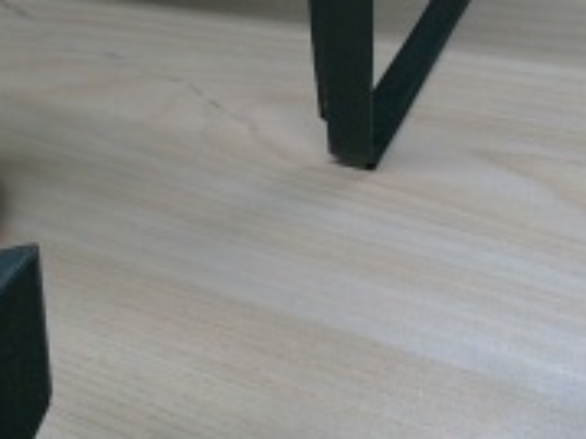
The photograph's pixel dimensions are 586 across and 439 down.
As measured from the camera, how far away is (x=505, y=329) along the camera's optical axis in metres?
0.093

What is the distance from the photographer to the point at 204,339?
9.5cm

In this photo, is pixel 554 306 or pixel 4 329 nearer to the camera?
pixel 4 329

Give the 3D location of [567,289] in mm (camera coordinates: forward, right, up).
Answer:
(97, 37, -9)

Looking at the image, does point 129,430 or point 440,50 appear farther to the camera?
point 440,50

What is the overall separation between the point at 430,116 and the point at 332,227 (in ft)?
0.107

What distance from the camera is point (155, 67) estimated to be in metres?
0.149

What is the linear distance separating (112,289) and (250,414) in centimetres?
3.0

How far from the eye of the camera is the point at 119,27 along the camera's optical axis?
0.164m

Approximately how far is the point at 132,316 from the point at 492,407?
1.93 inches

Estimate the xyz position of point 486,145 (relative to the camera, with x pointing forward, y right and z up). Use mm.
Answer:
(120, 32, 12)

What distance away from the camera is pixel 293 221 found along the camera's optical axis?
11.1cm

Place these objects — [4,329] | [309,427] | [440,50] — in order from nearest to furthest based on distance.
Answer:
[4,329] < [309,427] < [440,50]

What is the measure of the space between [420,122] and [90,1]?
95 mm

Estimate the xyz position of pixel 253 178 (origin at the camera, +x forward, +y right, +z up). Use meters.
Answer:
(0.119, -0.007, 0.007)

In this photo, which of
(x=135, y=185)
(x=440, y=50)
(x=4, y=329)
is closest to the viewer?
(x=4, y=329)

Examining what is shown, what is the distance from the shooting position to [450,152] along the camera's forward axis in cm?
12.0

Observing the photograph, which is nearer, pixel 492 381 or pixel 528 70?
pixel 492 381

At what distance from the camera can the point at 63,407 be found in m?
0.088

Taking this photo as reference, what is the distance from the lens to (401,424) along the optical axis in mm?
84

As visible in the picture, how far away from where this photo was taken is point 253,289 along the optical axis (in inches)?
3.98

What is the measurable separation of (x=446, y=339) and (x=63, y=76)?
0.327 feet
